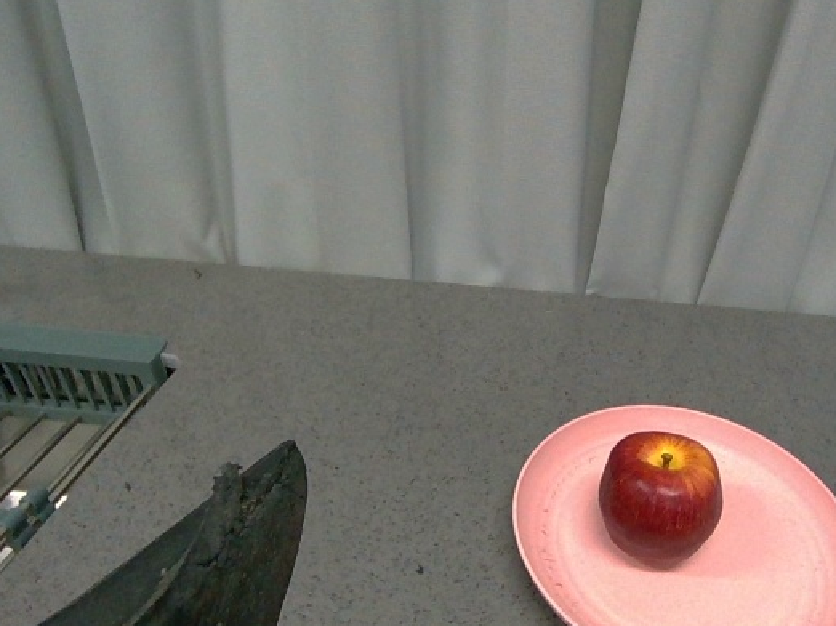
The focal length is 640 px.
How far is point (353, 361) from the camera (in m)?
0.605
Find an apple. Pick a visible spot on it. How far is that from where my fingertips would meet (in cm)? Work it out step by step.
Where the fingertips would meet: pixel (571, 461), depth ~ 10.2 cm
Apple: pixel (660, 495), depth ~ 37.6 cm
Forward = object depth - fingertip depth = 37.6 - 10.2 = 27.4 cm
Right of the fingertips ~ 8.0 cm
Down from the fingertips ~ 7.0 cm
Total distance = sqrt(forward**2 + right**2 + down**2) = sqrt(27.4**2 + 8.0**2 + 7.0**2) = 29.4 cm
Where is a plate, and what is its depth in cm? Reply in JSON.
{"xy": [780, 594], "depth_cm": 40.1}
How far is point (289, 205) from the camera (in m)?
0.717
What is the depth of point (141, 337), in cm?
62.0
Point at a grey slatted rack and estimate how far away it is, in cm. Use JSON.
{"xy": [60, 386], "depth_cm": 62.6}
